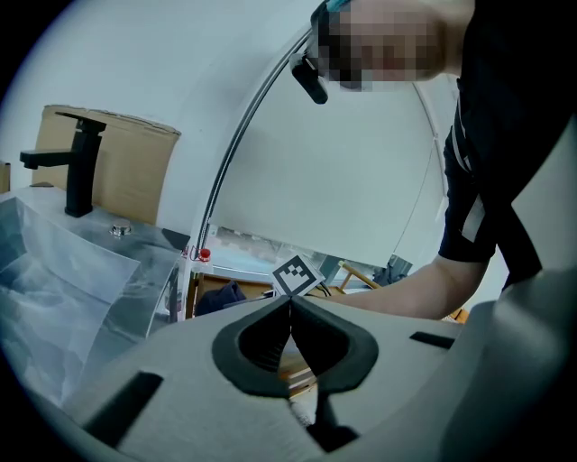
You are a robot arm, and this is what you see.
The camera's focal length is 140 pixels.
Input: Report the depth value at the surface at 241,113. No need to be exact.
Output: 15 inches
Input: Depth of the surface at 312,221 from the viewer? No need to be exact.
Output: 27 inches
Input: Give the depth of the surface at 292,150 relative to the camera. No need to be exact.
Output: 20 inches
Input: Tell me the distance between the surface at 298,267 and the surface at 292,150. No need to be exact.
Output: 19 inches
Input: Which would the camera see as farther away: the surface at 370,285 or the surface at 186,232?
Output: The surface at 370,285
